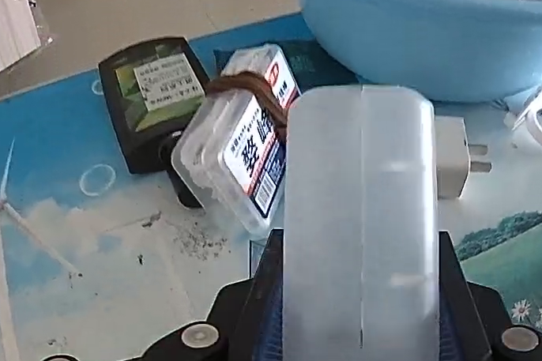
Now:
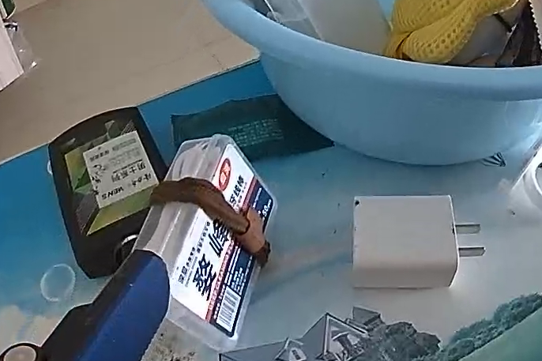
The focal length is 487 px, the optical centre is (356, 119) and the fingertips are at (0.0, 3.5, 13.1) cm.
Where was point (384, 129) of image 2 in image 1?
[404, 60]
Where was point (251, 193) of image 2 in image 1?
[291, 99]
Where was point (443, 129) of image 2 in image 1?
[456, 63]
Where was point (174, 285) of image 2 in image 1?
[227, 151]
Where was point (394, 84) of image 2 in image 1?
[422, 1]
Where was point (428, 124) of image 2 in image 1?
[443, 55]
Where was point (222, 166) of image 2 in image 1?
[272, 67]
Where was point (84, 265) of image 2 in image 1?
[129, 158]
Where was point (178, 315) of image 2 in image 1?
[225, 183]
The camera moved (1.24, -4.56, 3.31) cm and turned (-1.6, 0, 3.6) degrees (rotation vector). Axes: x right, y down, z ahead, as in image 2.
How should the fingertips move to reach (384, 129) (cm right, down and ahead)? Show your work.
Match in image 1: (404, 60)
Lens distortion: small
Corrected for the turn = (404, 60) rotated by (1.6, 0, -3.6) degrees = (400, 43)
Disparity in y = 43 - 129 = -86 px
Pixels from centre = 43 - 119 = -76 px
Depth = (focal length · move down - pixels from centre · move ahead) / disparity = (487 · (-4.56) - (-76) · 3.31) / (-86) = (-2220.72 - (-251.56)) / (-86) = -1969.16 / (-86) = 22.9 cm
Right of the camera = (x - centre x) · depth / focal length = (384 - 356) · 22.9 / 487 = 1.3 cm
Down from the camera = (y - centre y) · depth / focal length = (129 - 119) · 22.9 / 487 = 0.5 cm
From the fingertips = (right, down, depth) - fingertips = (1.3, 0.5, 22.9) - (0.0, 3.5, 13.1) = (1.3, -3.0, 9.8) cm
Is that point where the fingertips would close? no
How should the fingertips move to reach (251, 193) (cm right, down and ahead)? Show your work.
Match in image 1: (291, 99)
Lens distortion: small
Corrected for the turn = (291, 99) rotated by (1.6, 0, -3.6) degrees = (289, 89)
Disparity in y = 89 - 193 = -104 px
Pixels from centre = 89 - 119 = -30 px
Depth = (focal length · move down - pixels from centre · move ahead) / disparity = (487 · (-4.56) - (-30) · 3.31) / (-104) = (-2220.72 - (-99.3)) / (-104) = -2121.42 / (-104) = 20.4 cm
Right of the camera = (x - centre x) · depth / focal length = (251 - 356) · 20.4 / 487 = -4.4 cm
Down from the camera = (y - centre y) · depth / focal length = (193 - 119) · 20.4 / 487 = 3.1 cm
From the fingertips = (right, down, depth) - fingertips = (-4.4, 3.1, 20.4) - (0.0, 3.5, 13.1) = (-4.4, -0.4, 7.3) cm
Is that point where the fingertips would close? no
